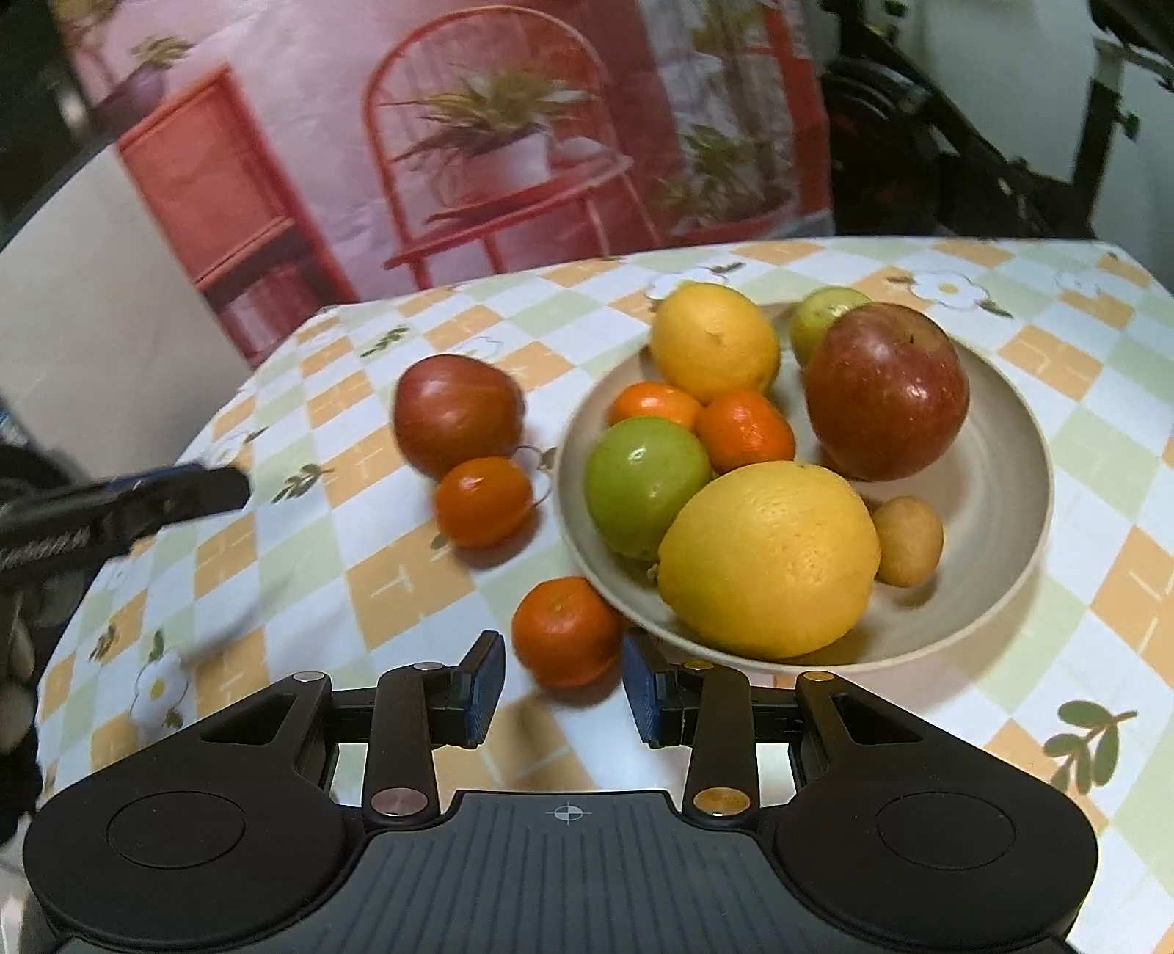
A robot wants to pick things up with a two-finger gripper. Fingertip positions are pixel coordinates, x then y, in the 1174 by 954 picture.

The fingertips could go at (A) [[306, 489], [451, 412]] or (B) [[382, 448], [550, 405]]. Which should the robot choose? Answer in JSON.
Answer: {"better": "B", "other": "finger_hits_object"}

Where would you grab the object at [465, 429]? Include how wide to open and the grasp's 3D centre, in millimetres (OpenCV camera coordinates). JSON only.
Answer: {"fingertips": [[393, 458], [528, 419]], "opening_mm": 68, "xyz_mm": [-47, -34, 244]}

